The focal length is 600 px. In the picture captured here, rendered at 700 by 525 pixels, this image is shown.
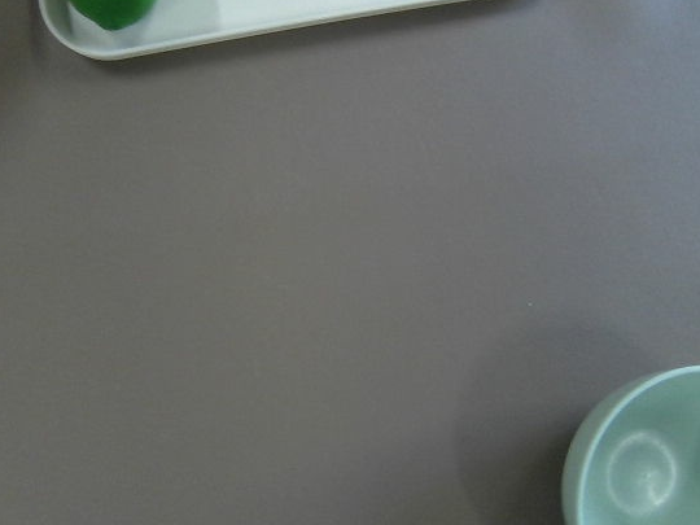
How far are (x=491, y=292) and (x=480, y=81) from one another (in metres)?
0.125

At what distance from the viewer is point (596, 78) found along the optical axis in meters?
0.366

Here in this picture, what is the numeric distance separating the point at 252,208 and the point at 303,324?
0.071 metres

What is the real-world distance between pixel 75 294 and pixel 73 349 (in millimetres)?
29

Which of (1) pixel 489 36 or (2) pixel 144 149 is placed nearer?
(2) pixel 144 149

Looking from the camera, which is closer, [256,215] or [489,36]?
[256,215]

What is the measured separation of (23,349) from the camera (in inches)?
12.49

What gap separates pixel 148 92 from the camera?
1.106 ft

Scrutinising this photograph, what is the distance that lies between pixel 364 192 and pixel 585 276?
0.452 feet

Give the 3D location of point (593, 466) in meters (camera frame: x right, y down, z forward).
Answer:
(0.136, 0.114, 0.337)

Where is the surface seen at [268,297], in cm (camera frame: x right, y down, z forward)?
(-4.5, 1.9, 33.4)

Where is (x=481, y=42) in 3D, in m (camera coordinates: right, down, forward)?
(0.078, -0.131, 0.360)

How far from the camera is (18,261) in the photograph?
1.053 feet

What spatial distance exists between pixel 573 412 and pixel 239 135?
247 mm

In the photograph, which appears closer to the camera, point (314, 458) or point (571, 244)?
point (314, 458)

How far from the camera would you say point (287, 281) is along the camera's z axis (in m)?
0.335

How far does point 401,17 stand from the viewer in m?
0.357

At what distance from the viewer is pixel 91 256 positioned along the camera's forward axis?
325 millimetres

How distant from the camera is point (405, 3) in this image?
0.349m

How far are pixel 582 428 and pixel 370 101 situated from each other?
0.718 feet

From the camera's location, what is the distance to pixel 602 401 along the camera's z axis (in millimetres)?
345
